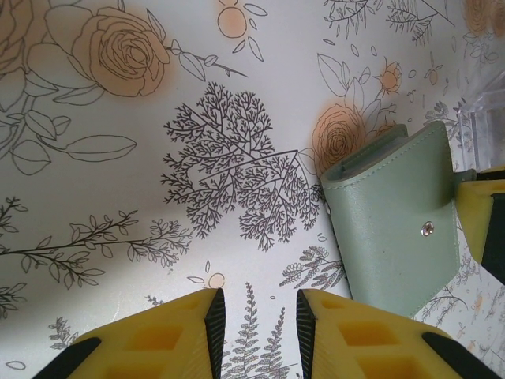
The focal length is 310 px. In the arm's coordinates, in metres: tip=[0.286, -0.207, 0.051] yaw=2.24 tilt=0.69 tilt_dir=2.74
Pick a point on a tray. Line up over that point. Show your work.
Tray: pixel (485, 110)
Going straight down, the gripper lands at: (206, 265)
Gap right in the image: about 0.243 m
Gap up in the image: about 0.072 m
Image right, in the arm's axes = (cos(yaw), sin(yaw)) = (cos(2.24), sin(2.24)) = (-0.620, 0.784)
Image up, in the arm's axes = (-sin(yaw), cos(yaw)) = (-0.784, -0.620)
Move = gap right * image right + gap up * image up = 0.243 * (-0.620, 0.784) + 0.072 * (-0.784, -0.620) = (-0.207, 0.146) m
New position = tip + move = (0.286, -0.207) + (-0.207, 0.146) = (0.079, -0.061) m
Length of the move = sqrt((-0.207)^2 + 0.146^2) = 0.253 m
Lined up to begin with (within 0.02 m)? 0.253 >= 0.02, so no
